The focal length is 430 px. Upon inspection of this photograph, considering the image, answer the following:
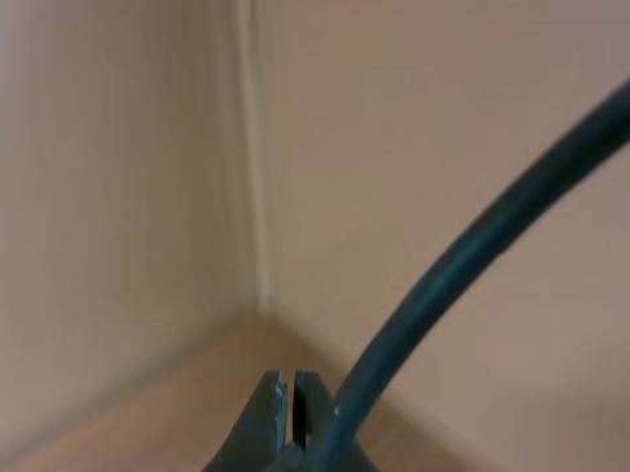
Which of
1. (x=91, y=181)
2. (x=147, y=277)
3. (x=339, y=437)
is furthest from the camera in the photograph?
(x=147, y=277)

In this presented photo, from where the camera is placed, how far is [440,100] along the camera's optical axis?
0.321 m

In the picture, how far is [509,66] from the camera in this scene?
277 mm

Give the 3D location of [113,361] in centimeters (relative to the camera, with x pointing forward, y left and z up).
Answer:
(51.4, 25.1, -15.6)

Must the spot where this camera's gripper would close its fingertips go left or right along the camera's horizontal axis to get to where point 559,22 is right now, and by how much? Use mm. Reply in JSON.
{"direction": "right", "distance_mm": 145}

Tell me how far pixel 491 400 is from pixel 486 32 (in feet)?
1.024

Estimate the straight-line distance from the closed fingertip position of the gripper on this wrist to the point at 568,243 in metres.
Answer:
0.268

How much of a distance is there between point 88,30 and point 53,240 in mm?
202

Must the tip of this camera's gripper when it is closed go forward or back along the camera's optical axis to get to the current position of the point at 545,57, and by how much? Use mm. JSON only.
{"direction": "forward", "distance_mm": 166}

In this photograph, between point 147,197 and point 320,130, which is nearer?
point 320,130

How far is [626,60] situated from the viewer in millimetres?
235

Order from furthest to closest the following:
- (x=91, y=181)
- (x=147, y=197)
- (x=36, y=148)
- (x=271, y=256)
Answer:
(x=271, y=256) > (x=147, y=197) > (x=91, y=181) > (x=36, y=148)

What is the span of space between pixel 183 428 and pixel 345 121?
0.387 m

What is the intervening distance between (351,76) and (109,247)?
1.013 ft

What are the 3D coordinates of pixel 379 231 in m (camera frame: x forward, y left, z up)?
(0.420, -0.063, 0.004)

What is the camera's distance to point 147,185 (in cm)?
46.0

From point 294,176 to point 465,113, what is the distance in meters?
0.218

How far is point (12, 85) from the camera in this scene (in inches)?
13.41

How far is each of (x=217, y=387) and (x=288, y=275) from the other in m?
0.169

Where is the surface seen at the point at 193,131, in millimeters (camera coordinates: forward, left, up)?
(473, 137, 118)

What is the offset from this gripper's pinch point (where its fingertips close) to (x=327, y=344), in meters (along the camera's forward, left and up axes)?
(0.473, -0.021, -0.109)

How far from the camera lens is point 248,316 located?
635mm

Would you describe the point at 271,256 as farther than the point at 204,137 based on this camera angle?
Yes

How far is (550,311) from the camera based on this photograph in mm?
323

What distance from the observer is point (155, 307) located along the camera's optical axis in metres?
0.528

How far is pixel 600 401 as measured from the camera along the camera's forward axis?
0.322 metres

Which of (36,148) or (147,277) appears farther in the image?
(147,277)
